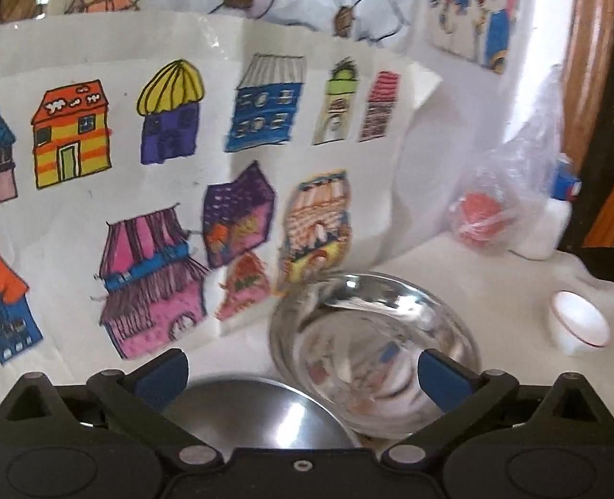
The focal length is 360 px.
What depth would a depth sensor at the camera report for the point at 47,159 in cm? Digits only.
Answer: 13.4
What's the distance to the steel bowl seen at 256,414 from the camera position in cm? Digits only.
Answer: 18.4
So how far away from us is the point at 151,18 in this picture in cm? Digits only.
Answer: 13.4
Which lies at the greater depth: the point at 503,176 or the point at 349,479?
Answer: point at 503,176
